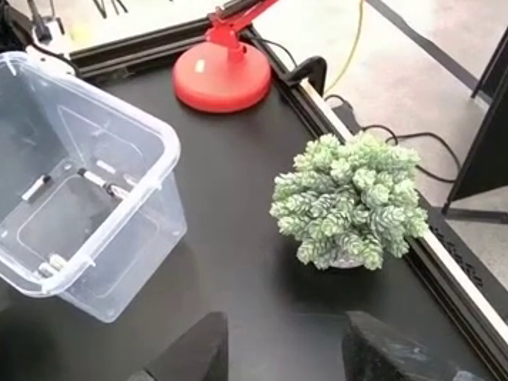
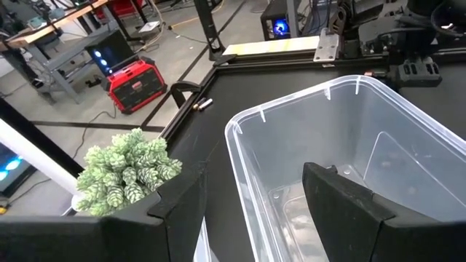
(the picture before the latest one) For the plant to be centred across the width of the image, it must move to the left.
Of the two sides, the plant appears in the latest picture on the left.
